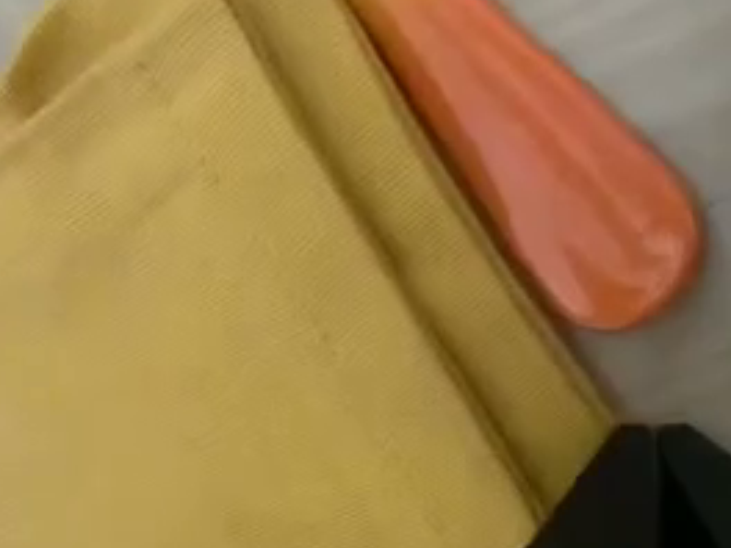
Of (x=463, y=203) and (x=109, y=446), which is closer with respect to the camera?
(x=463, y=203)

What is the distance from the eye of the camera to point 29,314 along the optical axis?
123 mm

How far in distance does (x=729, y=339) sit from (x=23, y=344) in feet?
0.288

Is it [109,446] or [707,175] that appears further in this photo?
[109,446]

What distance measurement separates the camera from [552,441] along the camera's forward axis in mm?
98

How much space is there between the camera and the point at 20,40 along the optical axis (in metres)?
0.116

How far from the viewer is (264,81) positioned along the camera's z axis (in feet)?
0.331

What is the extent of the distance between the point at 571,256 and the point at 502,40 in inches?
0.89

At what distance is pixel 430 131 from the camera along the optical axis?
0.097 m

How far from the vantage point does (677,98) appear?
0.082 metres

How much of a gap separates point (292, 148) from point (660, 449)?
5.1cm

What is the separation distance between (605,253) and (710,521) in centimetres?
2.9

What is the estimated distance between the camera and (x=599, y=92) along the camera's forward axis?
85 millimetres

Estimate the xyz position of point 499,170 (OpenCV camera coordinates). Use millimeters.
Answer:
(14, -11, 92)

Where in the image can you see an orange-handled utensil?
(497, 106)

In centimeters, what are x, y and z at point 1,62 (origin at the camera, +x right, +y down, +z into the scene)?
(-4.2, -2.5, 11.9)

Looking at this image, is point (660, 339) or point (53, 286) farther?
point (53, 286)

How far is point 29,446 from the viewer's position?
12.9 centimetres
